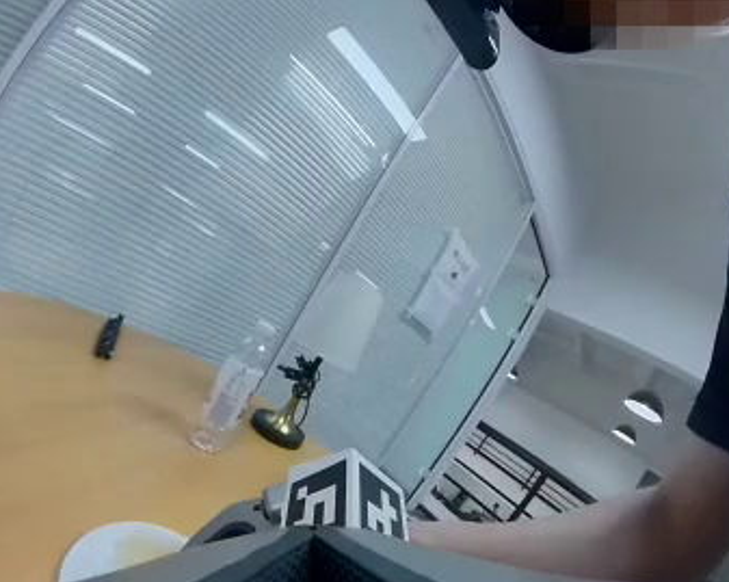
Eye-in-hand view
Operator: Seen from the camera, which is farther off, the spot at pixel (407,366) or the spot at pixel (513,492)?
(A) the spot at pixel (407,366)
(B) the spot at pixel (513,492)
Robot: B
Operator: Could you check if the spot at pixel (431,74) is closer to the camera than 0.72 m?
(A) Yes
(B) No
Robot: B
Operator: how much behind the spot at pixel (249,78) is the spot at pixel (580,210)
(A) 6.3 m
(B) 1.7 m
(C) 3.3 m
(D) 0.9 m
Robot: B
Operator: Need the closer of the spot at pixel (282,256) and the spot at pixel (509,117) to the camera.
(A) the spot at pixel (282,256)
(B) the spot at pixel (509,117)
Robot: A
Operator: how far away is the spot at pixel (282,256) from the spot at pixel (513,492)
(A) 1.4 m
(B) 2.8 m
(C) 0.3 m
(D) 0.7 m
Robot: B
